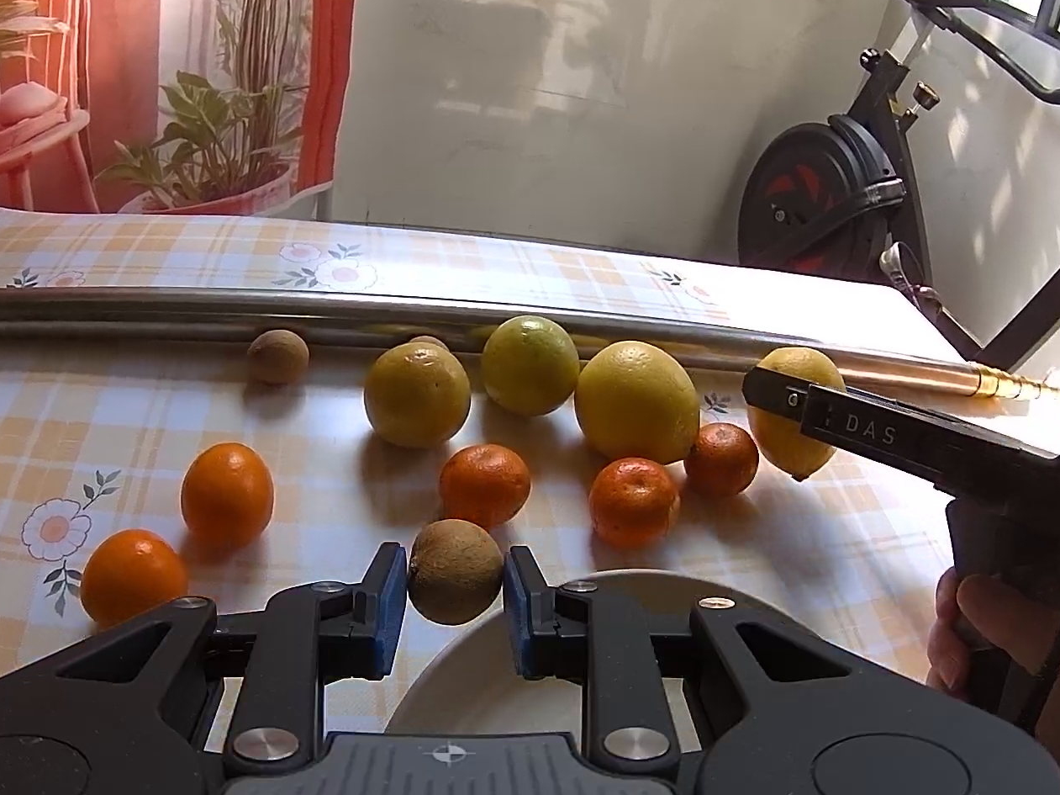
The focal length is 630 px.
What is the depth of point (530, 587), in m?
0.12
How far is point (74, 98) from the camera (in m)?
0.64
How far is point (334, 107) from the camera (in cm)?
102.6
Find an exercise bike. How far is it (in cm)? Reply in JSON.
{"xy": [848, 193], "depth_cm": 100.6}
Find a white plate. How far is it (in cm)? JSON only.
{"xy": [455, 670], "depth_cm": 18.2}
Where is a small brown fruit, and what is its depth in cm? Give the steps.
Location: (455, 568)
Endpoints: (455, 520), (455, 625)
Span in the image = 625 - 520 = 105 px
Real span ≈ 2.6 cm
Distance from the camera = focal length * real span / span in the image = 630 * 2.6 / 105 = 15.6 cm
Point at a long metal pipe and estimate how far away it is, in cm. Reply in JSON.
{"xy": [210, 313], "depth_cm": 29.8}
